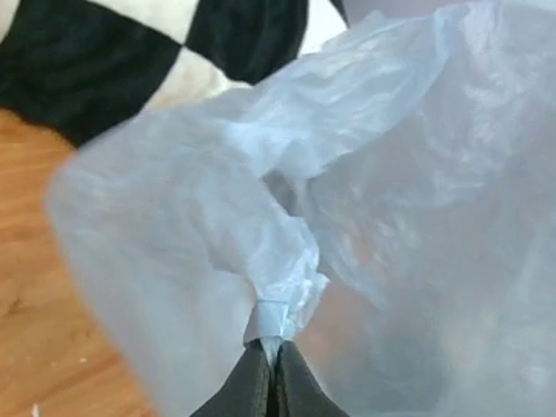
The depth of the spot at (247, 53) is 68.5 centimetres.
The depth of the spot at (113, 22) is 60.4 centimetres.
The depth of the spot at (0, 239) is 57.0 centimetres.
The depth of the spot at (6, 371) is 51.0 centimetres.
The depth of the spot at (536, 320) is 29.8 centimetres.
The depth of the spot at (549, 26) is 34.4 centimetres.
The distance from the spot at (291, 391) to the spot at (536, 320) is 22.4 centimetres.
